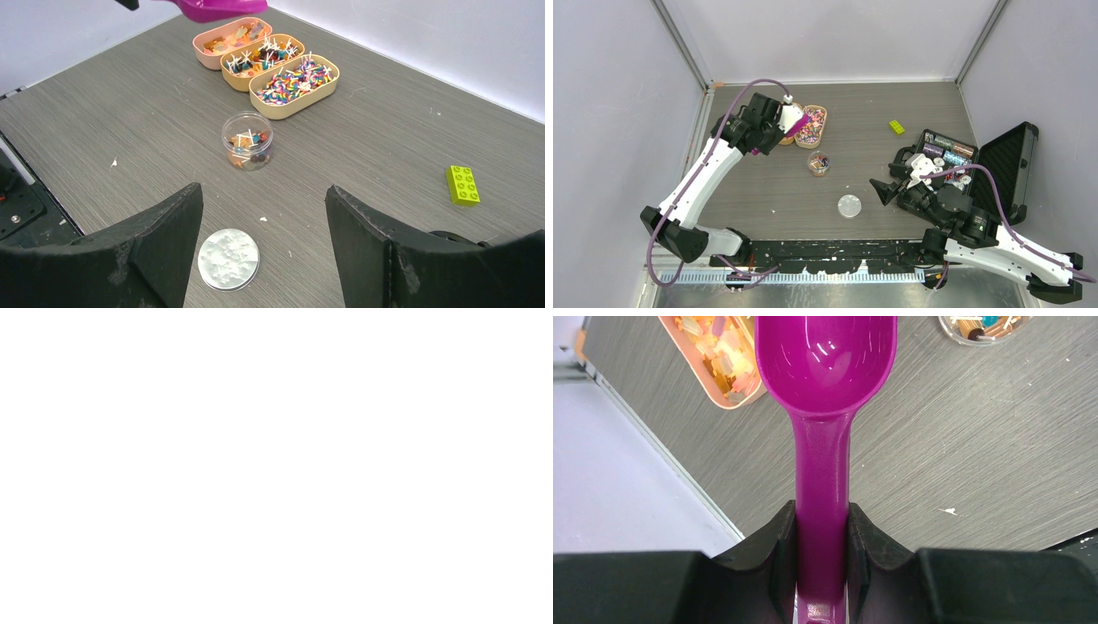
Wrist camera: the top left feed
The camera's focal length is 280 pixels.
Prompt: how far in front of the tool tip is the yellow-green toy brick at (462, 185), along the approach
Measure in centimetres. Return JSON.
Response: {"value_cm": 16.3}

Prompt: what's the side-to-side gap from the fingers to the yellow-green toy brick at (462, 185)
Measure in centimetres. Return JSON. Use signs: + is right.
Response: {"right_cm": 31.0}

